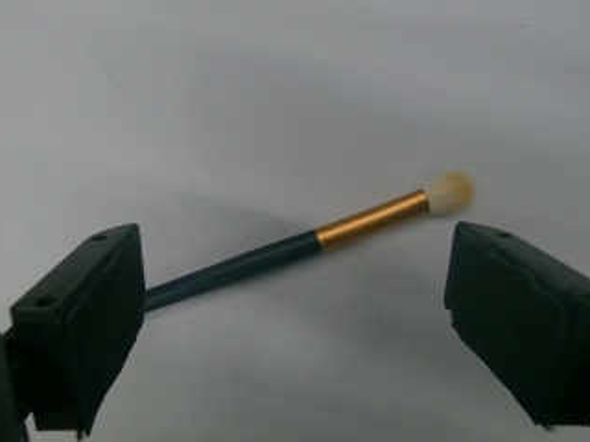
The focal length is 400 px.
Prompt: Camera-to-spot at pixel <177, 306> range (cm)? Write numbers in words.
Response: Thirteen centimetres.

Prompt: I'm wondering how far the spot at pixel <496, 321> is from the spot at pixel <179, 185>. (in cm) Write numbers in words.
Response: Ten centimetres.

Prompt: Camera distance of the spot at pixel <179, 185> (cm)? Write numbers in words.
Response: Thirteen centimetres.

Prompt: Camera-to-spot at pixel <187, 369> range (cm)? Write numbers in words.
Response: Thirteen centimetres.

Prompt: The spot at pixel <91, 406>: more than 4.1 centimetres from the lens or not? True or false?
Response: True.

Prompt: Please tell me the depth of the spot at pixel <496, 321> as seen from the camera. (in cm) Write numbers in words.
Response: Eight centimetres.

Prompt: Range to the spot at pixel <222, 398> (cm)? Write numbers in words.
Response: Thirteen centimetres.

